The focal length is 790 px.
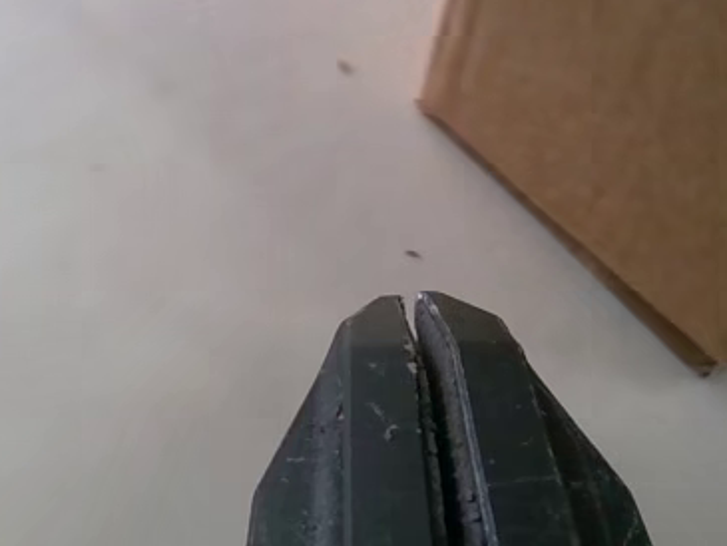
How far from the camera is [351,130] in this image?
13.4 cm

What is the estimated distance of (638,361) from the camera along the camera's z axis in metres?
0.123

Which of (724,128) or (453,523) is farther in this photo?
(724,128)

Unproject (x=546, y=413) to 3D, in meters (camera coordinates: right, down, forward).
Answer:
(0.017, 0.013, 0.072)

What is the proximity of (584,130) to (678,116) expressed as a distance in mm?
15

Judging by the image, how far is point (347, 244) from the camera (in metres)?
0.124

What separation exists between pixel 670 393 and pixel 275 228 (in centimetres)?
6.5

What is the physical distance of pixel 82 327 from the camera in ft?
0.358

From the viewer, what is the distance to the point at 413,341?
79mm

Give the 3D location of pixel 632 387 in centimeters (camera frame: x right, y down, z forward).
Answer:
(4.1, 1.7, 12.0)

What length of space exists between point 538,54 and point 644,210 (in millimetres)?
27

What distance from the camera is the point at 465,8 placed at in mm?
115

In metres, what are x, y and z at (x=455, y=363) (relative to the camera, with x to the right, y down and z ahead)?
(0.009, 0.008, 0.075)

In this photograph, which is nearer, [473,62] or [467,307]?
[467,307]

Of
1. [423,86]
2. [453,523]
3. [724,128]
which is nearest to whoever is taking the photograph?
[453,523]

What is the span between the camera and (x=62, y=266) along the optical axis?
11.3 centimetres

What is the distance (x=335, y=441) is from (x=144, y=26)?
0.096 meters

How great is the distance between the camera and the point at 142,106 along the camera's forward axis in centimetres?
12.8

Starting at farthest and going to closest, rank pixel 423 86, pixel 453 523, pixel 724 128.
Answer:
pixel 423 86
pixel 724 128
pixel 453 523

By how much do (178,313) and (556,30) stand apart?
0.066 meters

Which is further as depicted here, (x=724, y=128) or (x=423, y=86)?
(x=423, y=86)

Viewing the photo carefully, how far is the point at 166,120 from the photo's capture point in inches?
5.04

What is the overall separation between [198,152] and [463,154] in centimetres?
4.5
